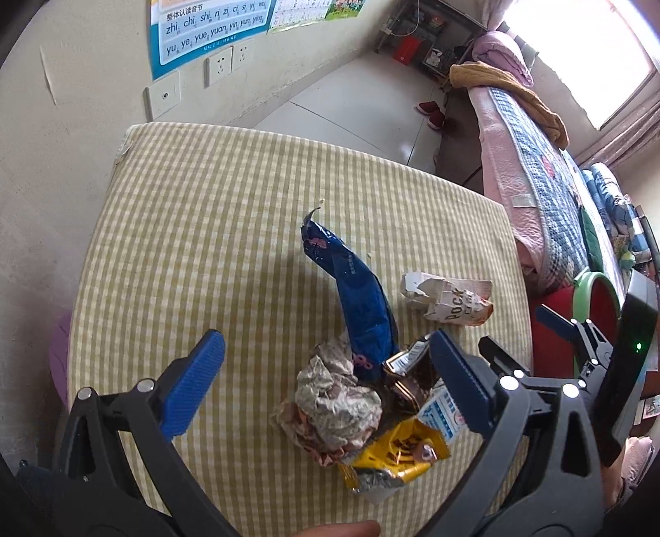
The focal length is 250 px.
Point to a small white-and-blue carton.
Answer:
[441, 413]

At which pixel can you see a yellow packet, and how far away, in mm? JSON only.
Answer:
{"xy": [396, 455], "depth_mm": 115}

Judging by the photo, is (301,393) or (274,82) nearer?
(301,393)

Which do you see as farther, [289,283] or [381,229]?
[381,229]

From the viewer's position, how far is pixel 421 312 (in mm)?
226

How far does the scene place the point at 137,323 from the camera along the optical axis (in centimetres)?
14.8

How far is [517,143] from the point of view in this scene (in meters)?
0.482

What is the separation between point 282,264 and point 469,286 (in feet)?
0.599

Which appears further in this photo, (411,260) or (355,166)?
(355,166)

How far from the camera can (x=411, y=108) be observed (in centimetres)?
124.1

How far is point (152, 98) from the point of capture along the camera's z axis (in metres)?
0.331

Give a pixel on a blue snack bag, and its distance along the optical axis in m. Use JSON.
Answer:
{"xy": [354, 289], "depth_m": 0.162}

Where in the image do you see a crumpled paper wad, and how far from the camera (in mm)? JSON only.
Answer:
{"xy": [338, 401], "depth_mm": 125}

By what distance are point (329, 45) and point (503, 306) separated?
1.268 metres

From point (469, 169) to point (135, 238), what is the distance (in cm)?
83.6

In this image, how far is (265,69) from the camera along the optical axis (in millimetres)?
643

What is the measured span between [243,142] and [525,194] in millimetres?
500

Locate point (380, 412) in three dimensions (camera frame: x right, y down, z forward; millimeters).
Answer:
(34, 98, 139)

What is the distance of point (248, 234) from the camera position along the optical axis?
0.667 feet

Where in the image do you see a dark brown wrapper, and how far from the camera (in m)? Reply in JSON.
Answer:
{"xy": [412, 372], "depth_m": 0.157}

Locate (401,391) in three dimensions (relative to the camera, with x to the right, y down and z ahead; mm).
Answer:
(50, 89, 150)

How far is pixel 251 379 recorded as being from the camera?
164mm
